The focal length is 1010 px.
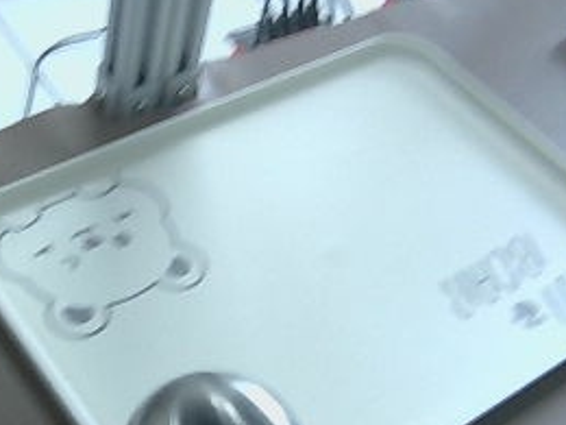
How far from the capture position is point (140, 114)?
72.2 cm

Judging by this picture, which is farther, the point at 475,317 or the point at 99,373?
the point at 475,317

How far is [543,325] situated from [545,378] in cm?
4.8

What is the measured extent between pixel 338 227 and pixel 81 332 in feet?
0.689

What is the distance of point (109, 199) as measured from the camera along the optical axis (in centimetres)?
67.9

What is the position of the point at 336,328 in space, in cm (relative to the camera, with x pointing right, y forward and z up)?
(3.4, 64.8, -7.3)

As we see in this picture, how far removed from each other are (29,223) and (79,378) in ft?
0.419

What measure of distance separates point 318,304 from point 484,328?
4.30 inches

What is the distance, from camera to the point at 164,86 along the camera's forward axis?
70.8 cm

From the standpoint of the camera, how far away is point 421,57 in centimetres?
84.0

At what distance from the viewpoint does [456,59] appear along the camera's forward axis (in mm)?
854

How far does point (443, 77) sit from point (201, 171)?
223mm

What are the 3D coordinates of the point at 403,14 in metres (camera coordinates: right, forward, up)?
(0.098, 0.884, 0.163)

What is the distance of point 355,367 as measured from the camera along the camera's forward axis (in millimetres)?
626

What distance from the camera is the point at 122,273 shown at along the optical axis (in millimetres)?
636

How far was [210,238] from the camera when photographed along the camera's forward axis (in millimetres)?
681

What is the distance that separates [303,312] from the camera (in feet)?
2.137

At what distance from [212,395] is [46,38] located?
0.961m

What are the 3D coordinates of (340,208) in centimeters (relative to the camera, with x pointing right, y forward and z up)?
(4.0, 72.8, 0.2)
